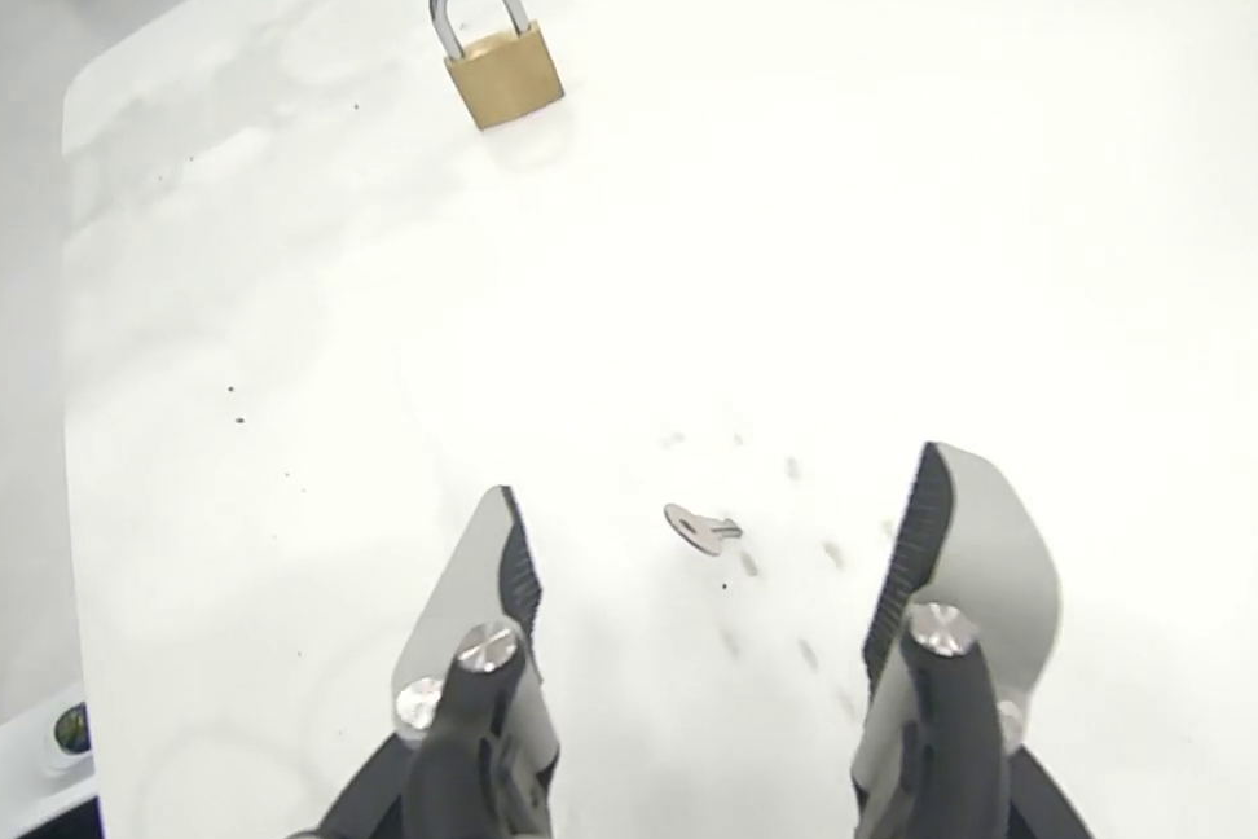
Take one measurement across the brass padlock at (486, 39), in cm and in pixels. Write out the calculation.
Physical size: about 4.2 cm
Endpoints: (445, 56), (533, 21)
Apparent size = sqrt((533 - 445)^2 + (56 - 21)^2) = 95 px
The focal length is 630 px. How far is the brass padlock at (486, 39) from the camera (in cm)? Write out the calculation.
Distance from the camera = focal length * physical size / apparent size = 630 * 4.2 / 95 = 27.9 cm
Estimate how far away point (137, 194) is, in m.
0.347
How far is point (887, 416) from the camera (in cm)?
19.6
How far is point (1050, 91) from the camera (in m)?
0.243
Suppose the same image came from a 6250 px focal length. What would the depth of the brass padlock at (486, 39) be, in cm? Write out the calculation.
Distance from the camera = focal length * physical size / apparent size = 6250 * 4.2 / 95 = 276.3 cm
